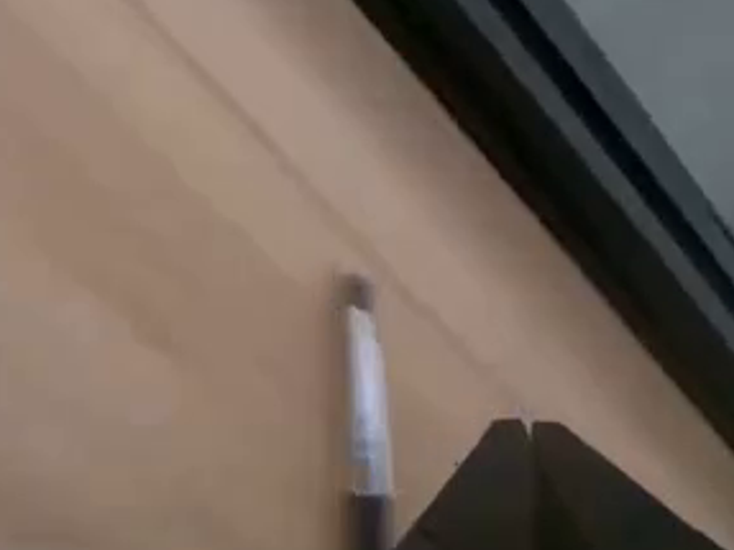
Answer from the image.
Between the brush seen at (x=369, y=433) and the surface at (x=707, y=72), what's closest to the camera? the brush seen at (x=369, y=433)
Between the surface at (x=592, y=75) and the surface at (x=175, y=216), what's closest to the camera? the surface at (x=175, y=216)
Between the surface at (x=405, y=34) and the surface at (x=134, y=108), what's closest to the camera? the surface at (x=134, y=108)
